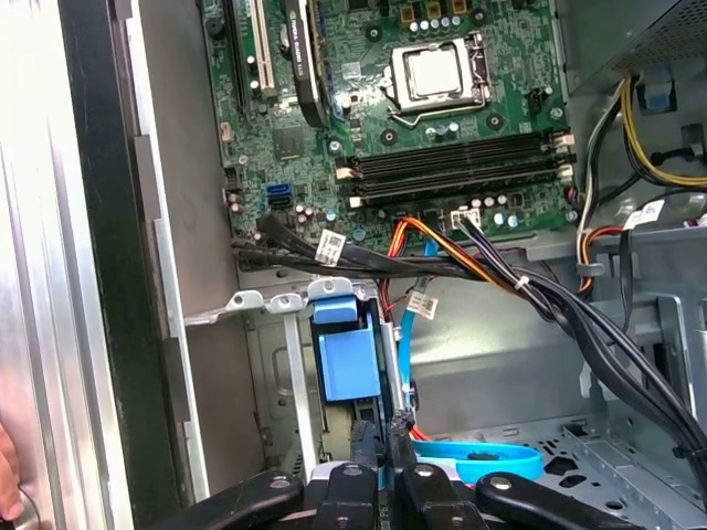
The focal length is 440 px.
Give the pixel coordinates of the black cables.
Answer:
[497, 271]

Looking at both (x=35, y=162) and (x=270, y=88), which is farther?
(x=35, y=162)

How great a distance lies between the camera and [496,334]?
327 millimetres

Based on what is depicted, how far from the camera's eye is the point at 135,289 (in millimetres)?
156

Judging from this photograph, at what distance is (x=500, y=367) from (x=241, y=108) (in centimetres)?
26.9

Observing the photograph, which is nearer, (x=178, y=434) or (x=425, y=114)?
(x=178, y=434)

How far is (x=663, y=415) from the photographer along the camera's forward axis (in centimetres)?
19.5

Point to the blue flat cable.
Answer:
[503,468]

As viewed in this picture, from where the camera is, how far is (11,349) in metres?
0.339

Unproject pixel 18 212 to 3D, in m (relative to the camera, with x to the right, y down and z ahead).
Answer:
(-0.261, -0.045, 0.336)

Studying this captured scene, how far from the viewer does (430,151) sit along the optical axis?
0.995ft

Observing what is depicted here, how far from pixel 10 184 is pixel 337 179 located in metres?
0.257

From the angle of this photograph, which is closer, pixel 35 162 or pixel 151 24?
pixel 151 24

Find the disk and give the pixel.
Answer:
[340,366]

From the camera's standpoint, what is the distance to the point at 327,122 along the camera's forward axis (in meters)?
0.298

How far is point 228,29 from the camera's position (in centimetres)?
31.1

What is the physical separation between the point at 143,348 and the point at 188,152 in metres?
0.130

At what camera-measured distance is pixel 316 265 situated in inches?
9.96

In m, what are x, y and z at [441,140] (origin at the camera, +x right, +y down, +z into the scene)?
(0.062, -0.091, 0.308)

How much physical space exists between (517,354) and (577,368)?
0.046 m

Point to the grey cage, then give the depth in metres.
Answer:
(277, 304), 0.172 metres

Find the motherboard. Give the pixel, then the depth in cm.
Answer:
[431, 123], 30.9 cm
